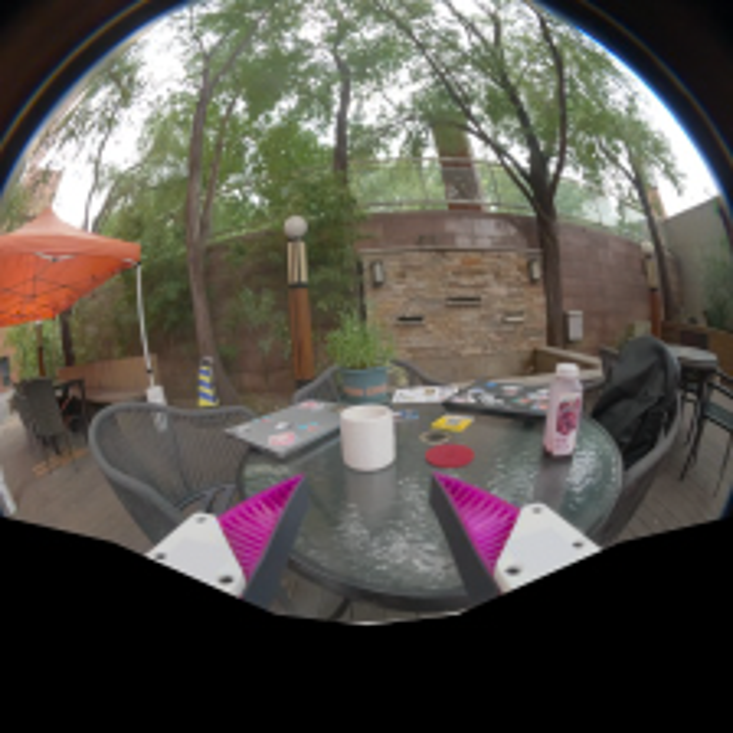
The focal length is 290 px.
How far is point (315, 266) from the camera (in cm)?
301.4
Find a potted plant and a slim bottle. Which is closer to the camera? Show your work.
Potted plant: at (361, 351), depth ≈ 80.4 cm
Slim bottle: at (567, 394), depth ≈ 39.4 cm
Compare the depths: 39.4 < 80.4
Closer: slim bottle
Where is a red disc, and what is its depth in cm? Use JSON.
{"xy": [443, 456], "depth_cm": 49.0}
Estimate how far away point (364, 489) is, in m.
0.420
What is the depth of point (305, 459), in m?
0.533
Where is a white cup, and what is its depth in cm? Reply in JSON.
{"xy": [368, 430], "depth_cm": 46.3}
